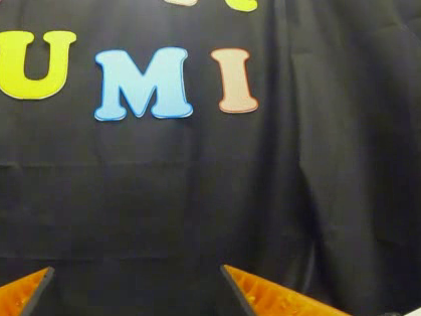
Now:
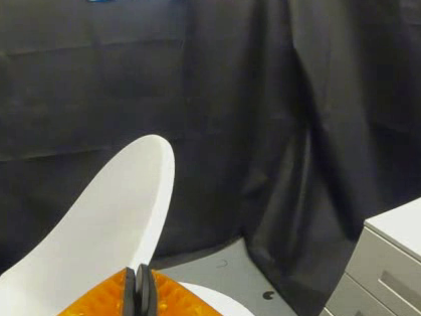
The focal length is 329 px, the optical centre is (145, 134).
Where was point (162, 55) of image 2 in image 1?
[166, 174]
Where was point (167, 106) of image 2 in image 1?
[167, 226]
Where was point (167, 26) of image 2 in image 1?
[172, 149]
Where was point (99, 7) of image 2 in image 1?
[107, 127]
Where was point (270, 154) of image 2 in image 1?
[275, 271]
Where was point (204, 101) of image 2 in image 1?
[207, 219]
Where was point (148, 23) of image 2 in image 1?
[153, 145]
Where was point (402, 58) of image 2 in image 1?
[409, 169]
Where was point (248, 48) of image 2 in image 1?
[256, 165]
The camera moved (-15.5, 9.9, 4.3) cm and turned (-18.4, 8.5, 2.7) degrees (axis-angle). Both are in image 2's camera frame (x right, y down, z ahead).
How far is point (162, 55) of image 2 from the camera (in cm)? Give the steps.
Same point in image 1: (166, 174)
Lens distortion: too large to triangulate
Estimated depth ~ 108.1 cm
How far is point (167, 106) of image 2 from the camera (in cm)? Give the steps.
Same point in image 1: (167, 226)
Lens distortion: too large to triangulate
Estimated depth ~ 111.3 cm
